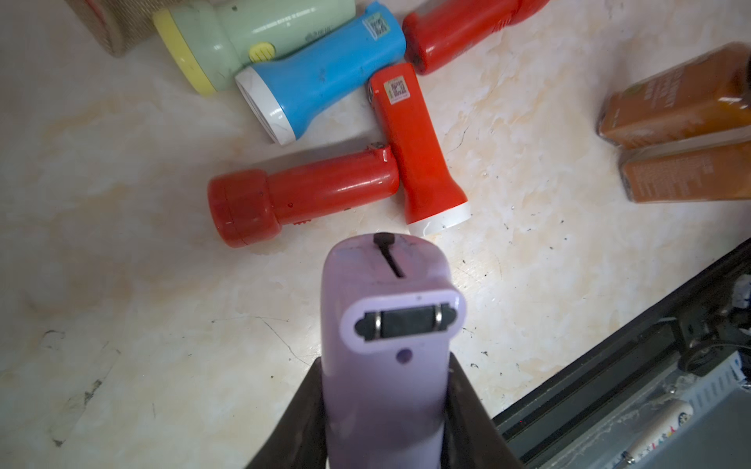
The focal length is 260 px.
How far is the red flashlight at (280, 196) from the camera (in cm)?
16.3
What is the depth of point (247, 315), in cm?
19.8
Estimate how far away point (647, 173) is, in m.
0.240
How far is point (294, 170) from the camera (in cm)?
17.3
